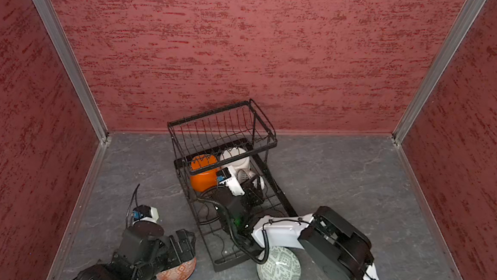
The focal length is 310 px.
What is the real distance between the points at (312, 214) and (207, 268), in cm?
41.3
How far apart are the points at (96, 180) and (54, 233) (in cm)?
22.8
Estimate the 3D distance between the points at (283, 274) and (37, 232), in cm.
69.7
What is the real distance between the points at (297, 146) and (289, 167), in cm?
11.6
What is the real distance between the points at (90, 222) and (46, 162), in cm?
22.6
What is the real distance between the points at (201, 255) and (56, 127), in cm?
59.5
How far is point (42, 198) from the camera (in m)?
0.89
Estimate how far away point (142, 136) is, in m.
1.23
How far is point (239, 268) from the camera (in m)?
0.89
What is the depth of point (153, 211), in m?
0.69
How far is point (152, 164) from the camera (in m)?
1.14
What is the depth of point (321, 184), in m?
1.10
